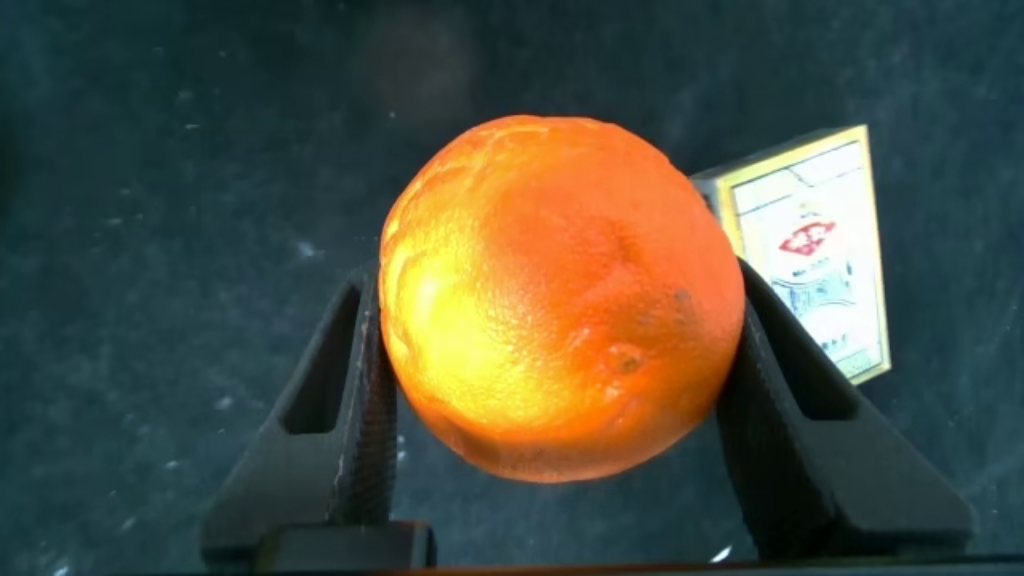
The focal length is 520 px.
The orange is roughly 64mm across.
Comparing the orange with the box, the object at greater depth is the box.
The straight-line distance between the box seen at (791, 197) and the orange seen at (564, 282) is 134mm.
